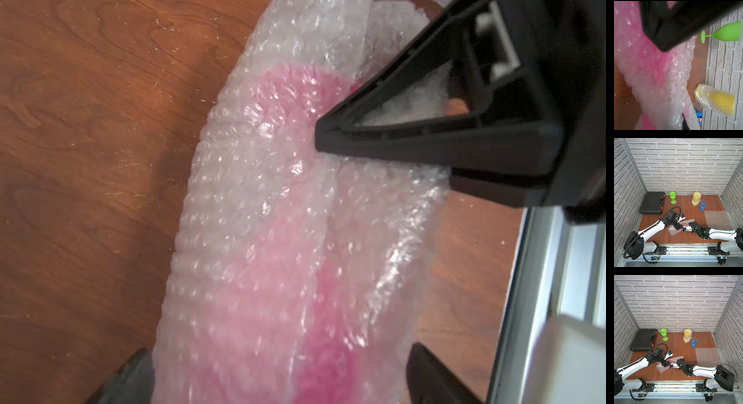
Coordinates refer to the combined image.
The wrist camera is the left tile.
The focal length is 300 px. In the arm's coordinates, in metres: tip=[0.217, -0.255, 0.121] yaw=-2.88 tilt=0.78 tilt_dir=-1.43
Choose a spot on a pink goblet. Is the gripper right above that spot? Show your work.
Pink goblet: pixel (268, 234)
Where the gripper would land: (266, 318)
Gap right in the picture ≈ -0.004 m
Gap up in the picture ≈ 0.038 m
Picture right, in the arm's axes = (cos(yaw), sin(yaw)) = (cos(-2.88), sin(-2.88)) = (-0.966, -0.259)
Picture up, in the arm's axes = (-sin(yaw), cos(yaw)) = (0.259, -0.966)
Move = gap right · picture right + gap up · picture up = -0.004 · (-0.966, -0.259) + 0.038 · (0.259, -0.966) = (0.014, -0.036) m
Target = tip + move = (0.217, -0.255) + (0.014, -0.036) = (0.231, -0.291) m
Distance to move = √(0.014² + (-0.036)²) = 0.039 m
Lined up (within 0.02 m)? 0.039 ≥ 0.02, so no
